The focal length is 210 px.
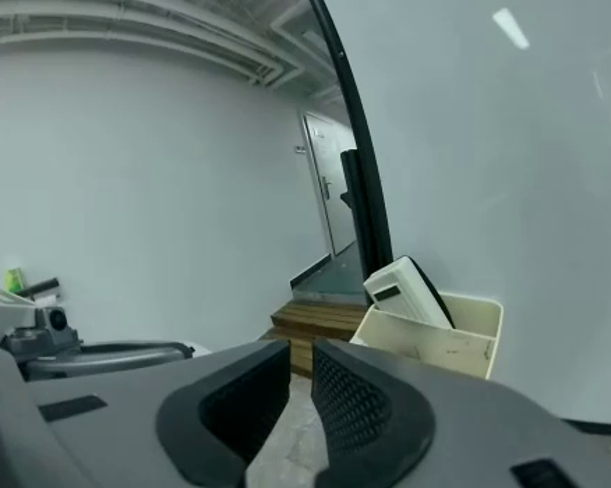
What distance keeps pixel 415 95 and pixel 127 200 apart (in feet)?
4.522

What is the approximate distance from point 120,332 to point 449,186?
4.754 feet

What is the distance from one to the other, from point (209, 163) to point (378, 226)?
1537mm

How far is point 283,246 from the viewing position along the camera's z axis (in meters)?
1.994

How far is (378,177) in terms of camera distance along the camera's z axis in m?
0.206

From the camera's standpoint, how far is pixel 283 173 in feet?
6.784

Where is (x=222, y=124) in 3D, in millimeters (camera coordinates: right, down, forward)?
(-674, -972, 1499)

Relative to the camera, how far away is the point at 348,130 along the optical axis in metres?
3.490

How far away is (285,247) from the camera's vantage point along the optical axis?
6.605 ft

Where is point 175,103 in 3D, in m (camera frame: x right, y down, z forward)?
(-0.928, -0.996, 1.173)

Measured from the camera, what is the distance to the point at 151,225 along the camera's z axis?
1076 mm

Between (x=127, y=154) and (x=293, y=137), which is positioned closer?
(x=127, y=154)

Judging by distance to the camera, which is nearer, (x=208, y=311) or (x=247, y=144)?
(x=208, y=311)

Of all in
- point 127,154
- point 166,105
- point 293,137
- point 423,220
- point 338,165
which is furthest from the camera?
point 338,165

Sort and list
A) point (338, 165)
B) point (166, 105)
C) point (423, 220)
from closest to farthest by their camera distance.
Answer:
point (423, 220)
point (166, 105)
point (338, 165)

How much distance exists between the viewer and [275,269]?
1.883 metres

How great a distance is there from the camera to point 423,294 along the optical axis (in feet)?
0.553

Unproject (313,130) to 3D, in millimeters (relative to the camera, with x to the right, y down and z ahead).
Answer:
(110, -1502, 2570)

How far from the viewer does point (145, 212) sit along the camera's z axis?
1.048 metres

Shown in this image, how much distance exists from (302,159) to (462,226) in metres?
2.383

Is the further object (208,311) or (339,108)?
(339,108)

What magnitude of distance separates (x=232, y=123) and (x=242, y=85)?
49.5 centimetres

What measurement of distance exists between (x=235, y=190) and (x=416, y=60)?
1613 millimetres
